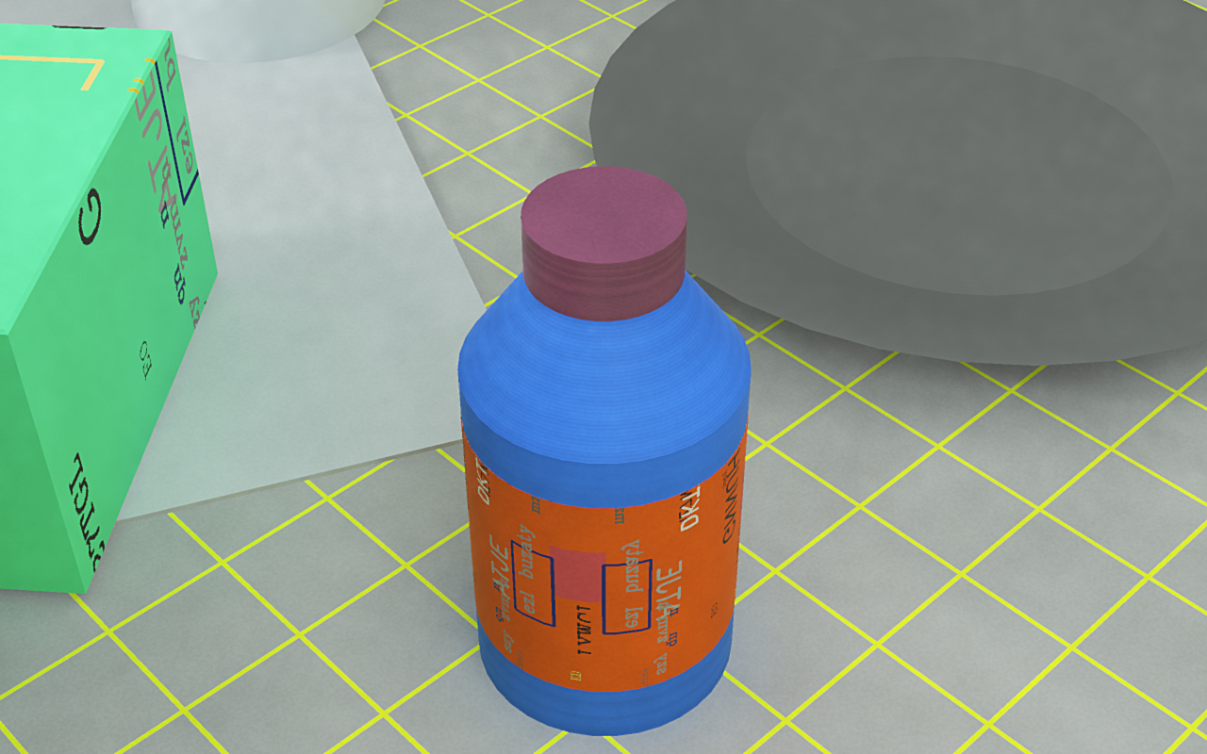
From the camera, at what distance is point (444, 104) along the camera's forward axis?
55.1 centimetres

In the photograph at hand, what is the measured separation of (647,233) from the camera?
303 millimetres

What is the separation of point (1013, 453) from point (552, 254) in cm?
17.5

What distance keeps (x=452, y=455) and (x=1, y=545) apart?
108mm

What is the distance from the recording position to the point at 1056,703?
36.9 cm

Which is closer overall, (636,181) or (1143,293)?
(636,181)

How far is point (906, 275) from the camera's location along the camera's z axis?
18.74 inches

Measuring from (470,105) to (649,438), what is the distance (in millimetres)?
265

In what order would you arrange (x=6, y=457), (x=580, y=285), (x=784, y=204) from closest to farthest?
(x=580, y=285) < (x=6, y=457) < (x=784, y=204)

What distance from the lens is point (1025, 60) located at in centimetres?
56.1

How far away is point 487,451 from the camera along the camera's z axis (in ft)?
1.06

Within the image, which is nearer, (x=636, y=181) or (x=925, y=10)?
(x=636, y=181)

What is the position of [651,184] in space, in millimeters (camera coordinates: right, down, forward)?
(9, -36, 315)

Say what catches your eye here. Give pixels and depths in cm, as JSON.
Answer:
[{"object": "bottle", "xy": [604, 462], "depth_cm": 31.0}]

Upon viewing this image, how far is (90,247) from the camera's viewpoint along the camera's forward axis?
1.252 feet

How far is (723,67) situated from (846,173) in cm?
6.1

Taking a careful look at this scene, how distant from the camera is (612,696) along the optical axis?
35.4cm

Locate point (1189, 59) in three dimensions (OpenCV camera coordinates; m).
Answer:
(0.187, -0.101, 0.544)
